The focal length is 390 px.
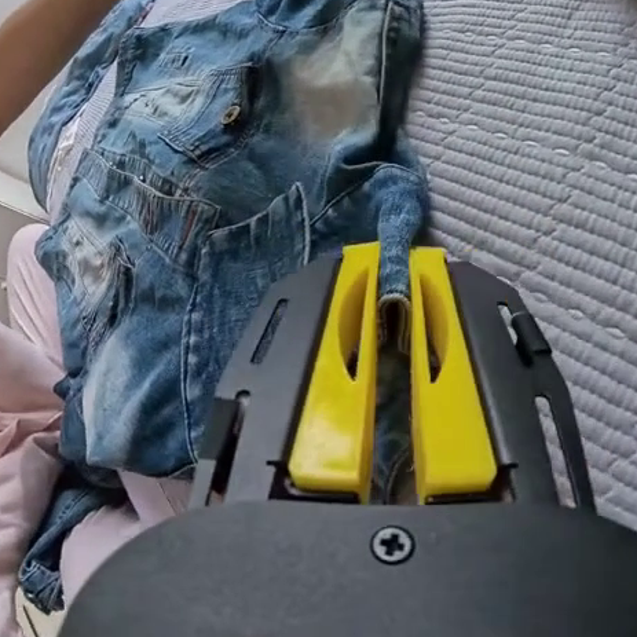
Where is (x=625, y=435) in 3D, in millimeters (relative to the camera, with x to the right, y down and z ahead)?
(111, 50, 112)

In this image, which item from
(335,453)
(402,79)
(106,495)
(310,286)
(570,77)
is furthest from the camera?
(106,495)

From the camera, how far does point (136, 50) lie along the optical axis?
1.622 ft

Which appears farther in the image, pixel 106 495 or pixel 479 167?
pixel 106 495

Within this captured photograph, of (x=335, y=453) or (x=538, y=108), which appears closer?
(x=335, y=453)

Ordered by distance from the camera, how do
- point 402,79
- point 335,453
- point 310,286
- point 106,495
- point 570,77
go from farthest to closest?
1. point 106,495
2. point 402,79
3. point 570,77
4. point 310,286
5. point 335,453

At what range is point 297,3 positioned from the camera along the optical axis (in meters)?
0.248

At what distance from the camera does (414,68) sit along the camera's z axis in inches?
7.99

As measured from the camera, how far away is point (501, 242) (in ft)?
0.512

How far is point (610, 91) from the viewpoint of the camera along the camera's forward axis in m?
0.126

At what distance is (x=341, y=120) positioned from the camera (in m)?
0.205

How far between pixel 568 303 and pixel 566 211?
42 millimetres

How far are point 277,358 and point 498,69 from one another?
0.198 m

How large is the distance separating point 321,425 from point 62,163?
102.7cm

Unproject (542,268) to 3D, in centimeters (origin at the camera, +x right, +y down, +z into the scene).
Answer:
(9.4, -1.9, 14.2)

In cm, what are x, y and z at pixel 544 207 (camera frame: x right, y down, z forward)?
(9.9, -4.7, 14.4)

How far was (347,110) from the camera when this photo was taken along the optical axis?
0.662 ft

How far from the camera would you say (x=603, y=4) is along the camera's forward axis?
12.7cm

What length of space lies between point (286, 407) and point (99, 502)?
18.20 inches

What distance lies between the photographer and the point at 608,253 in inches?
4.90

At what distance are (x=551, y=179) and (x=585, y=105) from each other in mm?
46

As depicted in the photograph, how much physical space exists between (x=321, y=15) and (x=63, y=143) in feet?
2.844

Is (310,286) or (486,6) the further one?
(486,6)
